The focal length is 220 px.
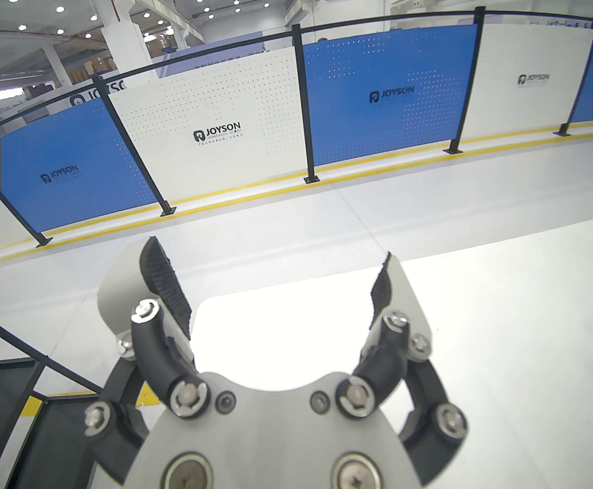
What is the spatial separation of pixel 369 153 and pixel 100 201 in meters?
2.61

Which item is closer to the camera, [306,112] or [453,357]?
[453,357]

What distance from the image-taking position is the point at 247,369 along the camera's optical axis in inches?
13.94

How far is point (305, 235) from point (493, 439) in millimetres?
1367

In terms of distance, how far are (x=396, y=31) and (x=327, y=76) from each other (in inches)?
23.15

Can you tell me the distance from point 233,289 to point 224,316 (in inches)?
36.88

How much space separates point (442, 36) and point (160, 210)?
282.9cm

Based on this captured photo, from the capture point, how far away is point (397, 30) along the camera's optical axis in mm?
1502

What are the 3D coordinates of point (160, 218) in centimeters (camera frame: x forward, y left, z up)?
(210.2, 115.5, 27.7)

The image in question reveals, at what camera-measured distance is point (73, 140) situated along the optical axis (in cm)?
167.8

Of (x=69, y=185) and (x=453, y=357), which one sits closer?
(x=453, y=357)

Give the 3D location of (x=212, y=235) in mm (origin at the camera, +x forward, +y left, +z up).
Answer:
(1772, 545, 94)

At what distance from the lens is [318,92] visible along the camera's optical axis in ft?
5.61

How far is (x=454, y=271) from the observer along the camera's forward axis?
1.390ft

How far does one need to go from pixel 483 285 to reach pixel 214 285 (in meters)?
1.30

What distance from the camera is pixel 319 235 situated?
1532 mm

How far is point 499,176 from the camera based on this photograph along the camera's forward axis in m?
1.66

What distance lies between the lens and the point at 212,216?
77.91 inches

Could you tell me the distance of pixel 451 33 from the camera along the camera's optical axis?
5.000 ft

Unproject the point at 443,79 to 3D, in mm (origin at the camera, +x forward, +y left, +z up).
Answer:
(1727, -1366, 1403)

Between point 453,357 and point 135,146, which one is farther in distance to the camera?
point 135,146
